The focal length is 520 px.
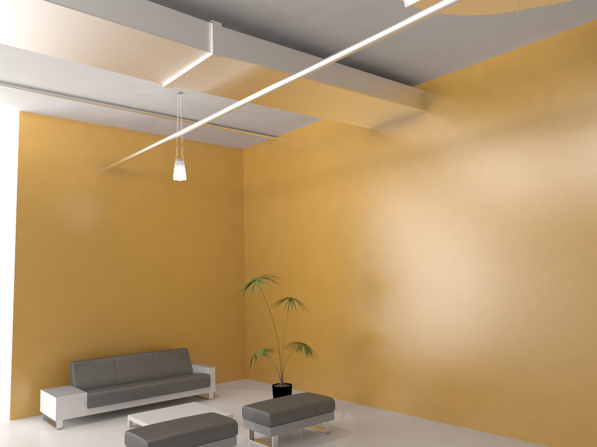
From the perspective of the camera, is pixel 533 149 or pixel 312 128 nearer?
pixel 533 149

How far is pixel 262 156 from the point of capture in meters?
9.85

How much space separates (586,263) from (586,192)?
29.0 inches

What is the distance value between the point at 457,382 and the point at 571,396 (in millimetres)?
1354

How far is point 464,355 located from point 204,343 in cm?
484

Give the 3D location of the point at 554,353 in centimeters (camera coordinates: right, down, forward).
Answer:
(277, 140, 558)

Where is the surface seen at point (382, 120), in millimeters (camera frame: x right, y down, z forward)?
(1192, -1466, 7367)

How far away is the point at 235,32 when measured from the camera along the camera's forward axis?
5056mm

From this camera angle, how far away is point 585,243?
5.40 meters

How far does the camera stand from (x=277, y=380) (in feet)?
30.1

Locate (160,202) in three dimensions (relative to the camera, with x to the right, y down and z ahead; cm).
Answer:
(-243, -37, 910)

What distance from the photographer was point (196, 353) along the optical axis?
9.26 m

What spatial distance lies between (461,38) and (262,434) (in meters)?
5.19

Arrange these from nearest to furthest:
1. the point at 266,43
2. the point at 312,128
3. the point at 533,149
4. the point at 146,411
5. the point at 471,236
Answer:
the point at 266,43, the point at 533,149, the point at 471,236, the point at 146,411, the point at 312,128

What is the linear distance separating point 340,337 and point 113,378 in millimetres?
3484

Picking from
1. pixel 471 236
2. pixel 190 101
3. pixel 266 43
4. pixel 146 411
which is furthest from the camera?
pixel 190 101

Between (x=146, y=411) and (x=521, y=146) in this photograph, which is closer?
(x=521, y=146)

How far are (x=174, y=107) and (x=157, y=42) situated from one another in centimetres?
323

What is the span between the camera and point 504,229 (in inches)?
240

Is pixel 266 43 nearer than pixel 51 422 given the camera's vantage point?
Yes

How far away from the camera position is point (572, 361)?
545 cm

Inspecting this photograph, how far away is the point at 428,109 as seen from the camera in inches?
275

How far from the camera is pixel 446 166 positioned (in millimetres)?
6734
